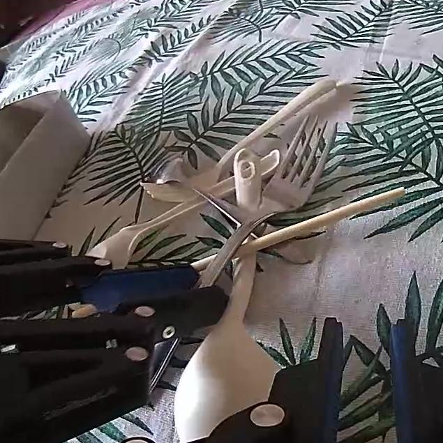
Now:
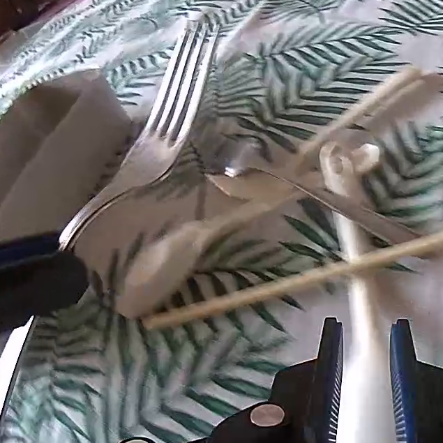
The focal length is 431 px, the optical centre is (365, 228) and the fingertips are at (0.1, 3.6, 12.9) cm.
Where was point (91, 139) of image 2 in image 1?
[54, 154]
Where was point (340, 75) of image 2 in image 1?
[266, 89]
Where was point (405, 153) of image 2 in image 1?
[311, 156]
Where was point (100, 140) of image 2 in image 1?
[62, 154]
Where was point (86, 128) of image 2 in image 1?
[49, 144]
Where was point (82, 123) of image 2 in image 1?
[45, 140]
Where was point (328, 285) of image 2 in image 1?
[229, 272]
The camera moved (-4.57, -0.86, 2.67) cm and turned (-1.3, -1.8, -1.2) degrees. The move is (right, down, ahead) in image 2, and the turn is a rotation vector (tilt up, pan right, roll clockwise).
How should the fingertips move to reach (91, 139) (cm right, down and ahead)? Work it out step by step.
Match in image 1: (54, 154)
Lens distortion: too large to triangulate
Estimated depth ~ 24.0 cm
Right of the camera ~ -18.2 cm
Down from the camera ~ -5.9 cm
Offset = (right, down, depth) - fingertips = (-18.2, -5.9, 24.0) - (0.1, 3.6, 12.9) = (-18.3, -9.5, 11.1) cm
Between the fingers? no
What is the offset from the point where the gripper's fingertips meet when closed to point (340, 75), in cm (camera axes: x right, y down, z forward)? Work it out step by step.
Match in image 1: (266, 89)
Lens distortion: too large to triangulate
Estimated depth ~ 27.8 cm
Right of the camera ~ -1.7 cm
Down from the camera ~ -10.3 cm
Offset = (right, down, depth) - fingertips = (-1.7, -10.3, 27.8) - (0.1, 3.6, 12.9) = (-1.8, -13.9, 14.9) cm
Between the fingers? no
